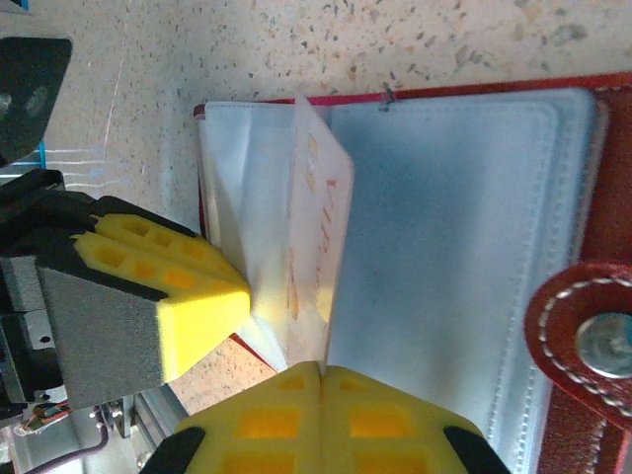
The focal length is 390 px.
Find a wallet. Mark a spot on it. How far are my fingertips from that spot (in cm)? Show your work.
Where the fingertips would meet: at (323, 384), depth ≈ 9.3 cm
Wallet: at (409, 211), depth ≈ 10.2 cm
Forward = object depth − fingertip depth = 10.2 − 9.3 = 0.9 cm
Right of the fingertips ≈ 2.3 cm
Down from the fingertips ≈ -4.2 cm
Total distance = √(forward² + right² + down²) = √(0.9² + 2.3² + (-4.2)²) = 4.9 cm
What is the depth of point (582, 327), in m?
0.07
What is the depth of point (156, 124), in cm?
21.5
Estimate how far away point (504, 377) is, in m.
0.09
